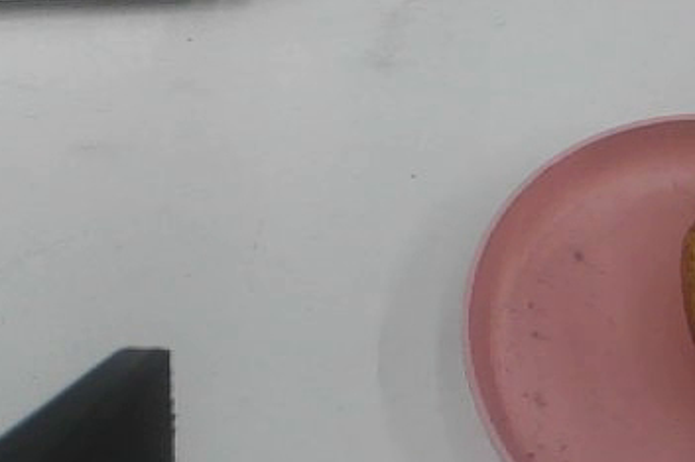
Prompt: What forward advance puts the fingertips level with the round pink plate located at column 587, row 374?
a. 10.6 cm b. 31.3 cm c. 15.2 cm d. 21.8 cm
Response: d

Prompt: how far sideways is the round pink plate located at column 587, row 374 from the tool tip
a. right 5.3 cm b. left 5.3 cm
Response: a

